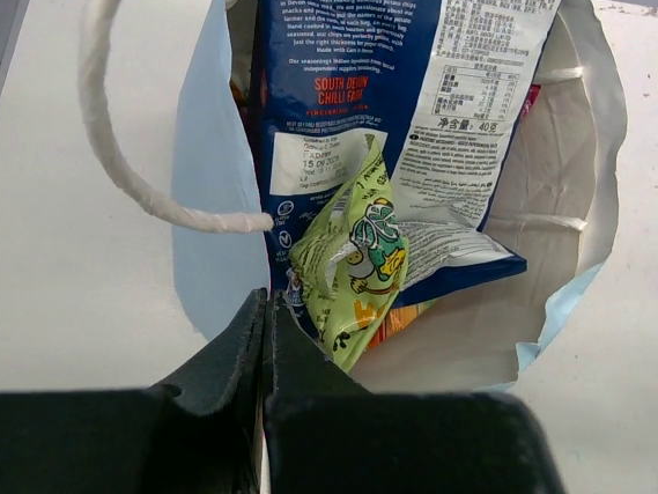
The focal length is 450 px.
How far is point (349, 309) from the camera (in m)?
0.171
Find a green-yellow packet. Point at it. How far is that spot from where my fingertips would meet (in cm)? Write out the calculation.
Where the fingertips would meet: at (270, 294), depth ≈ 14.8 cm
Green-yellow packet: at (350, 262), depth ≈ 17.1 cm
Ahead = object depth − fingertip depth = 17.1 − 14.8 = 2.3 cm
Right of the fingertips ≈ 2.9 cm
Down from the fingertips ≈ -0.9 cm
Total distance = √(ahead² + right² + down²) = √(2.3² + 2.9² + (-0.9)²) = 3.8 cm
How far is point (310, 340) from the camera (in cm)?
10.0
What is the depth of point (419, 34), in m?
0.179
